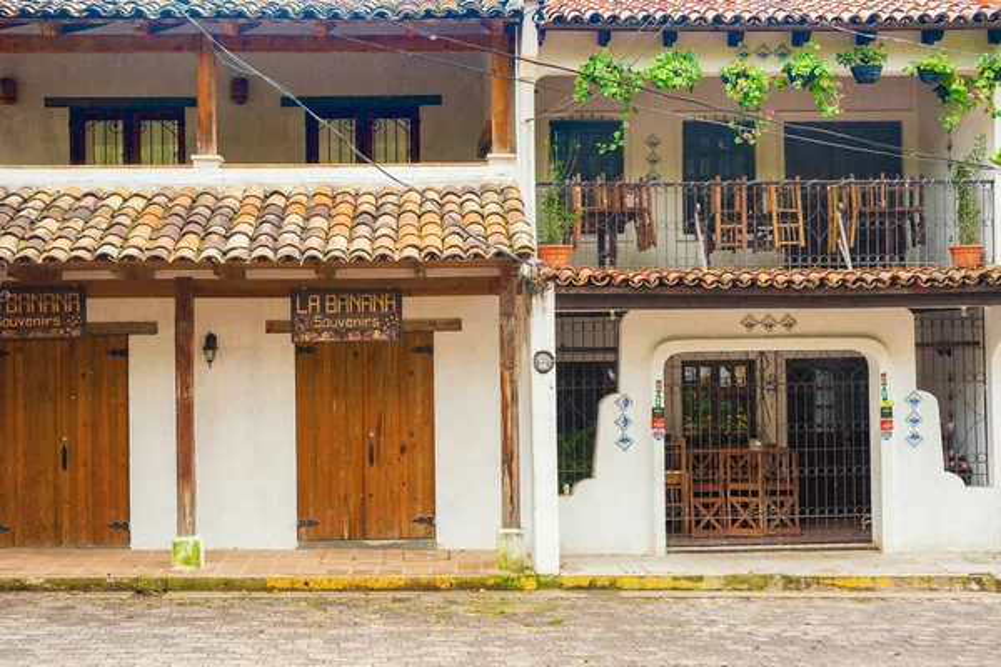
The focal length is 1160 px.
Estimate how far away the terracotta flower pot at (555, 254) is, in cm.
1285.2
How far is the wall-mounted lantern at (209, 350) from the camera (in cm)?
1310.5
